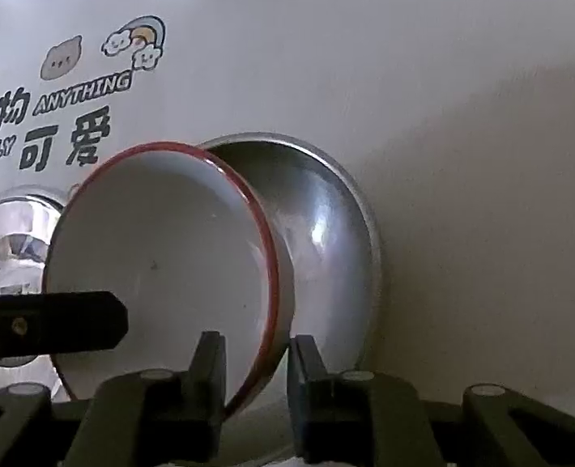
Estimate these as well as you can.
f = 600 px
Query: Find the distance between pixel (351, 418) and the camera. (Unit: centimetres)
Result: 9.6 centimetres
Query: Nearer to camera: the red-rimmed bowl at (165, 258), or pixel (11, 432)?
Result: pixel (11, 432)
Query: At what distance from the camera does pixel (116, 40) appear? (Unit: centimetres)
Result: 37.6 centimetres
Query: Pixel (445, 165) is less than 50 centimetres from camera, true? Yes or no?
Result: yes
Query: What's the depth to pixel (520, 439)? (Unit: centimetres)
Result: 7.5 centimetres
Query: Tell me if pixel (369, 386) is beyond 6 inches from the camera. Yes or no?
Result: no
